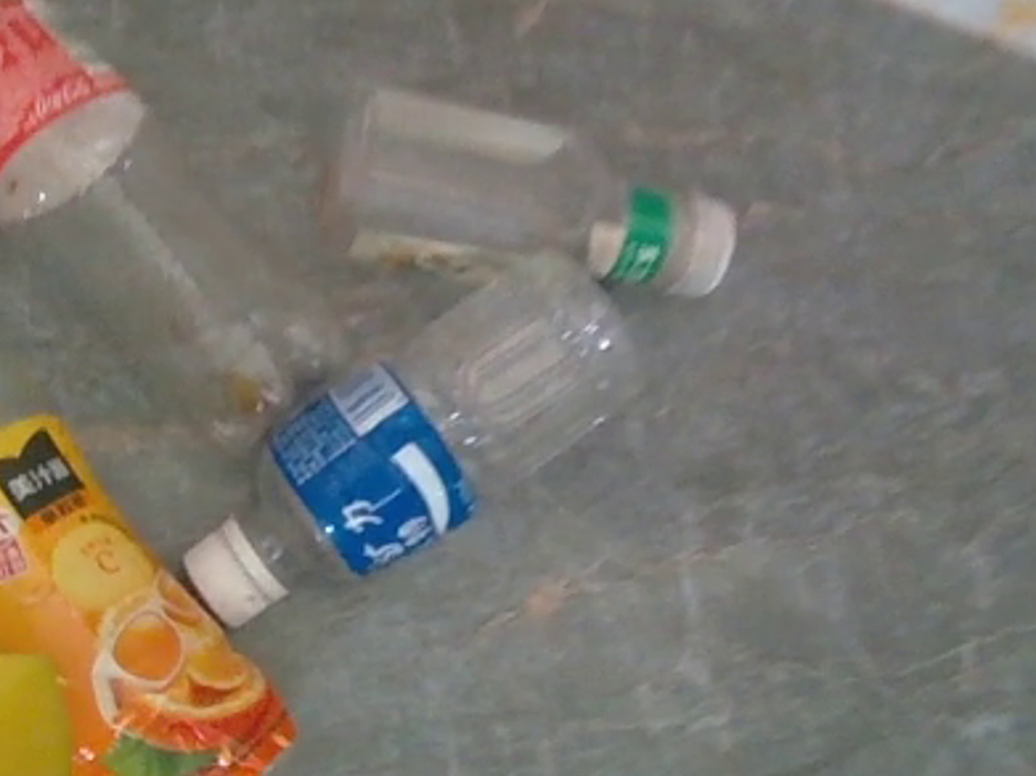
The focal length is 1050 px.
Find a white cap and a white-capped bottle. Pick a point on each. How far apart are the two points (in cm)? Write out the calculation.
White cap: at (231, 573), depth ≈ 32.6 cm
White-capped bottle: at (385, 464), depth ≈ 32.3 cm
Difference across the image ≈ 6.0 cm
Depth difference = 32.6 - 32.3 = 0.3 cm
Distance = √(difference across the image² + depth difference²) = √(6.0² + 0.3²) = 6.0 cm
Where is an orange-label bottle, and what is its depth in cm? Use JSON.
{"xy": [1, 544], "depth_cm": 28.1}
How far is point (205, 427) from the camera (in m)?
0.368
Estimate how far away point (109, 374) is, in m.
0.363
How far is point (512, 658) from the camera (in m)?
0.379
